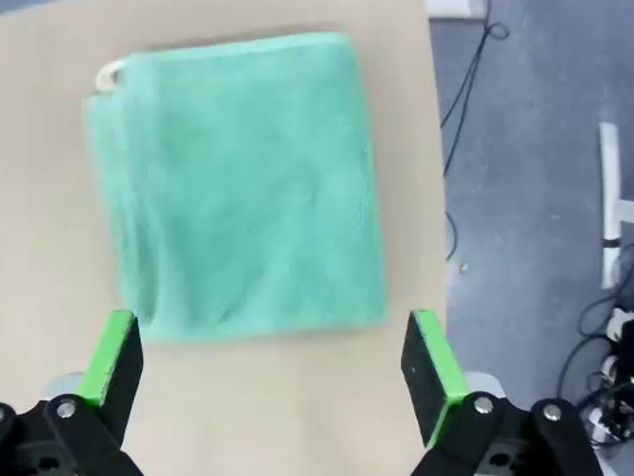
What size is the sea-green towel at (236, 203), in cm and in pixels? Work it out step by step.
Real size ≈ 17.9 cm
Edge pixels: (219, 46), (251, 334)
Size in the image = √((251 - 219)² + (334 - 46)²) = 290 px
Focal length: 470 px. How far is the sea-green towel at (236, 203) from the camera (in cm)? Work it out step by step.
Distance from the camera = focal length · real size / size in the image = 470 · 17.9 / 290 = 29.0 cm
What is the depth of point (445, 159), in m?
1.178
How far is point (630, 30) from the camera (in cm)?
110.6
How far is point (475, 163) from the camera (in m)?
1.173
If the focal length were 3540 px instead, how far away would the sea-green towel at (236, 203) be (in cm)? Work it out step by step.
Distance from the camera = focal length · real size / size in the image = 3540 · 17.9 / 290 = 218.5 cm
